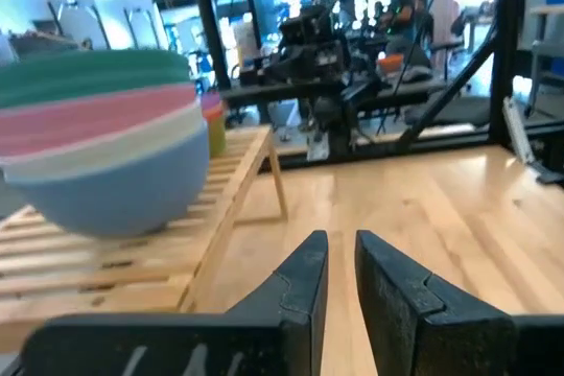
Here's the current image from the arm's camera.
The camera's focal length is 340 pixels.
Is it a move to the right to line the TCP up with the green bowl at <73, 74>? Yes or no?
No

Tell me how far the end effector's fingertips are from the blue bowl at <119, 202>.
18.4 cm

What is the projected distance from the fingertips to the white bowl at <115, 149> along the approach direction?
11.2 cm

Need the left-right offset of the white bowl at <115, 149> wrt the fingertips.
Left by 13.6 cm

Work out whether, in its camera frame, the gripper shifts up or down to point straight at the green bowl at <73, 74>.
Up

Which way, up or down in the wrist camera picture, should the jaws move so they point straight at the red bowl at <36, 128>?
Up

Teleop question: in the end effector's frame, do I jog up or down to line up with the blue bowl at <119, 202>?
Down

